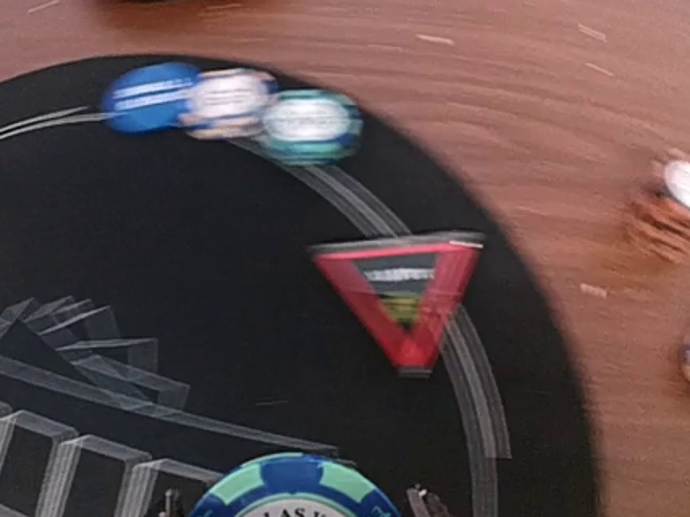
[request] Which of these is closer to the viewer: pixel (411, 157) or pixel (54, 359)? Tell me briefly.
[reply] Closer: pixel (54, 359)
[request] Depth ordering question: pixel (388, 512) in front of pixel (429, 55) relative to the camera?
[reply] yes
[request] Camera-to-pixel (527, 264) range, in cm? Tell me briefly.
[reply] Depth: 24.5 cm.
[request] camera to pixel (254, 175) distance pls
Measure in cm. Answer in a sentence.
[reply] The depth is 26.1 cm.
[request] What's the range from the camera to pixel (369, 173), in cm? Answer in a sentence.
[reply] That's 26.3 cm.
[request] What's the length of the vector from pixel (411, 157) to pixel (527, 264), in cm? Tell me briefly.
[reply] About 7.7 cm.
